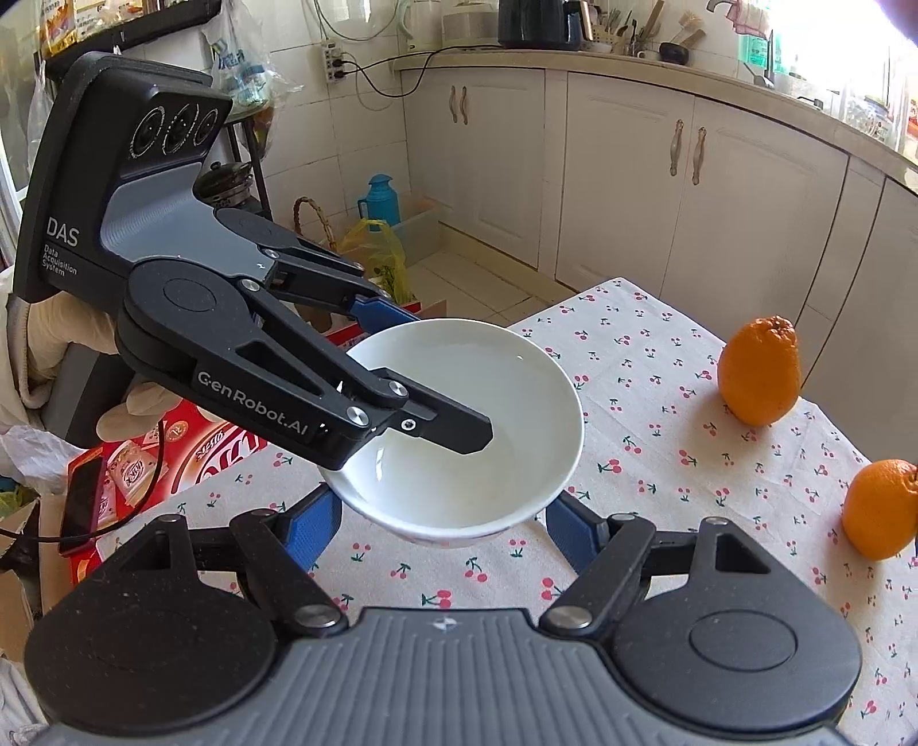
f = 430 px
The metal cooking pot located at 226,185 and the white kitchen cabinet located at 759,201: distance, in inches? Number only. 58.1
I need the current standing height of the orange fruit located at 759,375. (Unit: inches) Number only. 3.4
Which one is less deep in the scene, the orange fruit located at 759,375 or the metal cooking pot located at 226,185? orange fruit
